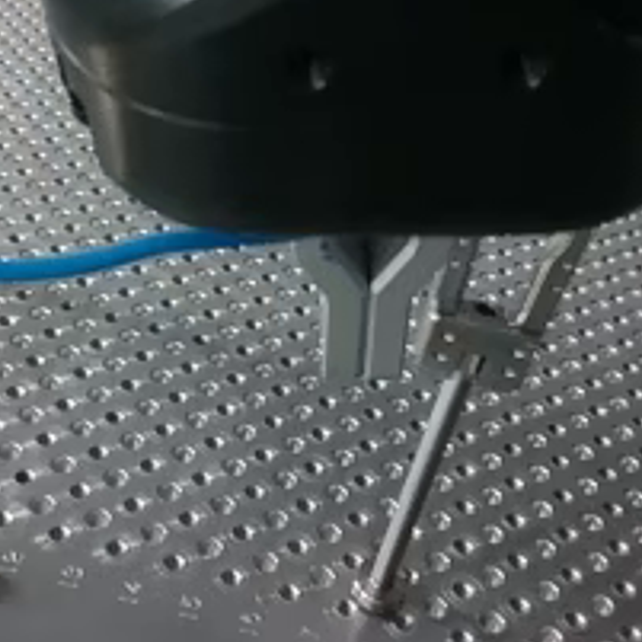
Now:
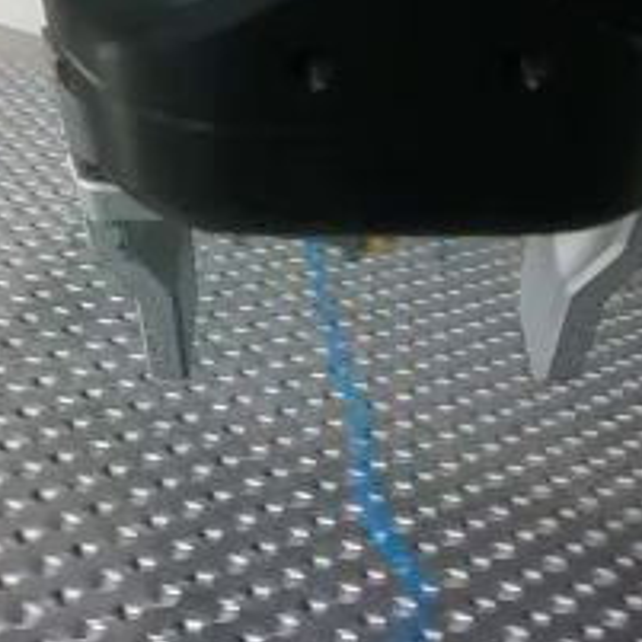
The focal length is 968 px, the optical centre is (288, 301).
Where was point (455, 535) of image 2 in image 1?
hidden
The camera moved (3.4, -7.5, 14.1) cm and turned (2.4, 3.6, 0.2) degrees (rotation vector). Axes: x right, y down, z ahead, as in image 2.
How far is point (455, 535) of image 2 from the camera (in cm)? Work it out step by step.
Same point in image 1: hidden, so can't triangulate
Estimated depth ≈ 37.8 cm
